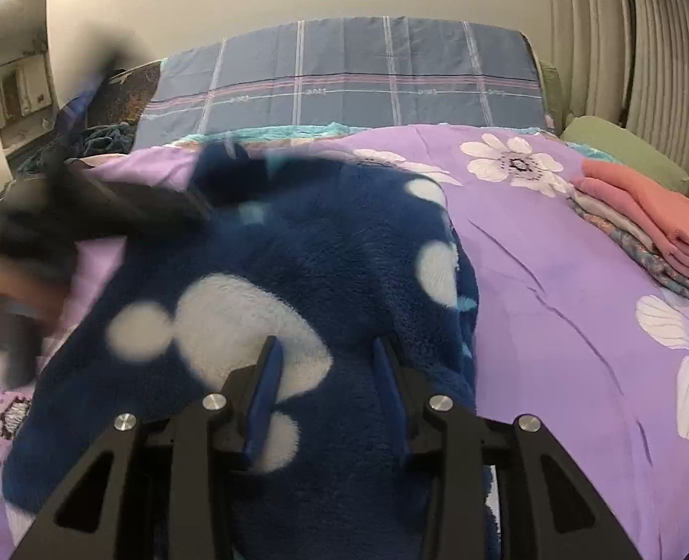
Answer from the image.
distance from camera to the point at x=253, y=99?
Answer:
Approximately 32.2 in.
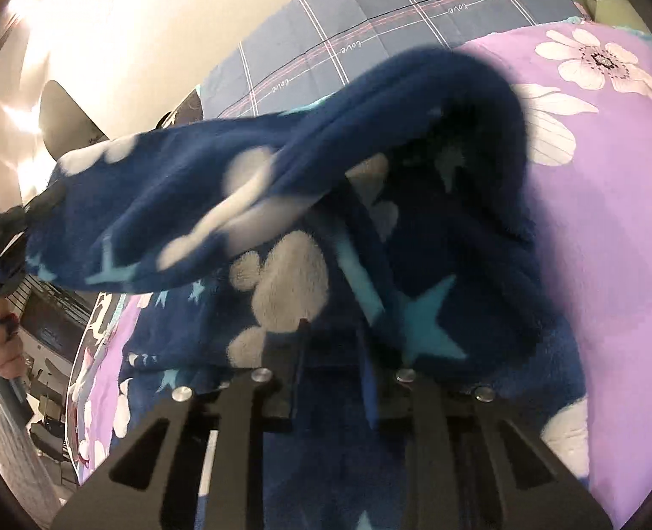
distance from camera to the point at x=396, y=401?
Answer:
Approximately 2.9 in.
